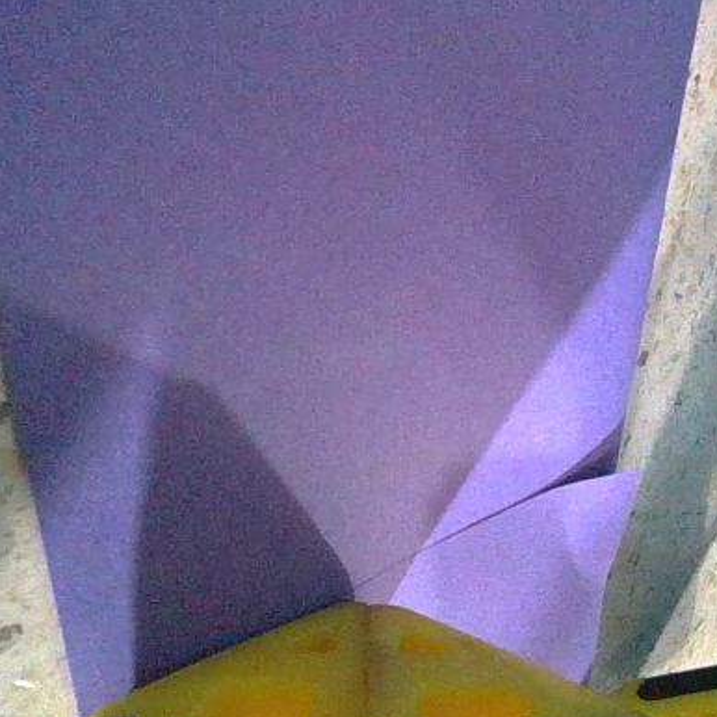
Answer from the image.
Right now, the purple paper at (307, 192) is 5.8 centimetres from the gripper tips.
